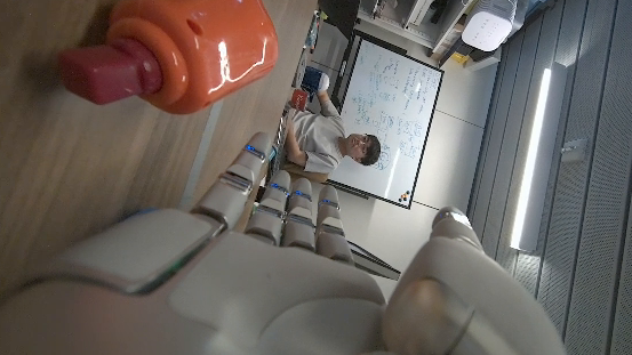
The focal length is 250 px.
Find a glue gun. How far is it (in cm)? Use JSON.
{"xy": [188, 45], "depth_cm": 11.8}
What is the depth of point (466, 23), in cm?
178.9
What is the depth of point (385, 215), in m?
2.240
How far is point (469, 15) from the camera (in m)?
1.771
